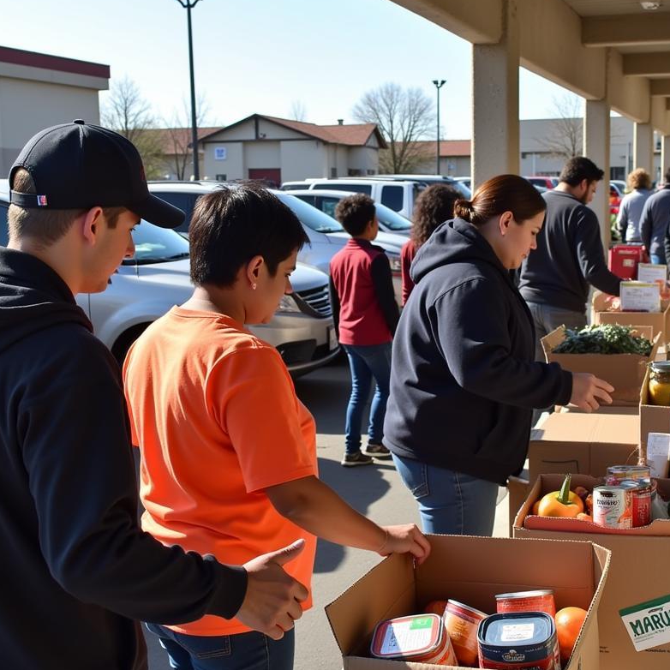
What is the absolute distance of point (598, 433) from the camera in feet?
13.0

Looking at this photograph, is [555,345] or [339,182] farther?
[339,182]

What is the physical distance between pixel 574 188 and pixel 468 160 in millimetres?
71486

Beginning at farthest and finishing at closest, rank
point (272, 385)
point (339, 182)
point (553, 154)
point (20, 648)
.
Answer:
point (553, 154), point (339, 182), point (272, 385), point (20, 648)

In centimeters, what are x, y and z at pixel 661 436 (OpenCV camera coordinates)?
(106, 33, 314)

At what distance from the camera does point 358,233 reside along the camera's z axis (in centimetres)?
690

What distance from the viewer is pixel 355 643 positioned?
196cm

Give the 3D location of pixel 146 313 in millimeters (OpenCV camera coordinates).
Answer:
(-1473, -169, 7738)

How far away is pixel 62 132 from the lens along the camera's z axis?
5.85 ft

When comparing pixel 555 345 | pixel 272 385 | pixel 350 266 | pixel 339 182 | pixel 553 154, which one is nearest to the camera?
pixel 272 385

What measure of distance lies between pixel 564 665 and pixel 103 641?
90 centimetres

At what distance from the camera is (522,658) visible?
1734 mm

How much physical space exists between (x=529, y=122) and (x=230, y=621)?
73.8 metres

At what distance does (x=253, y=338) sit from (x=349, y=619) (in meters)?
0.64

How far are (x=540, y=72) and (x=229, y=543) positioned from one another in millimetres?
8335

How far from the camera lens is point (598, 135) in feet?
44.7

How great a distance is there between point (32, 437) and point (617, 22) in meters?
10.9

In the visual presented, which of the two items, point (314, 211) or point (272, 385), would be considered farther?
point (314, 211)

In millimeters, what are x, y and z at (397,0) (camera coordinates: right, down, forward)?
(381, -2040, 6072)

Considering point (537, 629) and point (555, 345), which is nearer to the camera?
point (537, 629)

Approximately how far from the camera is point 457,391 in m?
3.18

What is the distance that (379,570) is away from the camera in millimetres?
2134

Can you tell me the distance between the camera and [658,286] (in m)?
5.89
